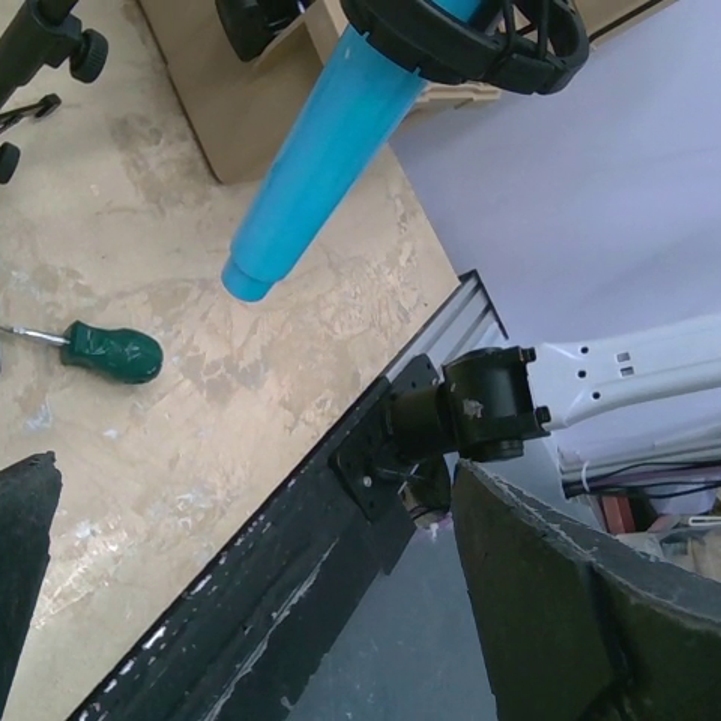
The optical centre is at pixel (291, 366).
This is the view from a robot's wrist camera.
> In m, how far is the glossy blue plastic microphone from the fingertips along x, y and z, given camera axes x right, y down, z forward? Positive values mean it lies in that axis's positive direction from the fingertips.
(0.034, -0.118, 0.069)
